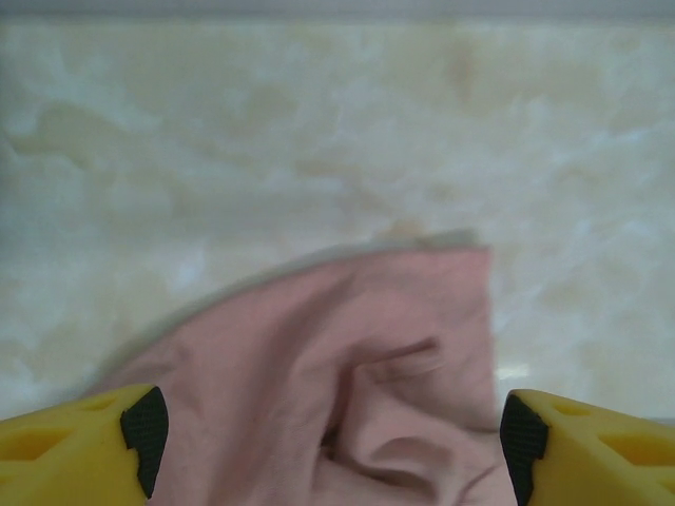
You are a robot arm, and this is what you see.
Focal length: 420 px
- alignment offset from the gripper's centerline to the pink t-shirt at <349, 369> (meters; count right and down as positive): [0.007, 0.046]
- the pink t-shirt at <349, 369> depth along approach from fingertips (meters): 0.065
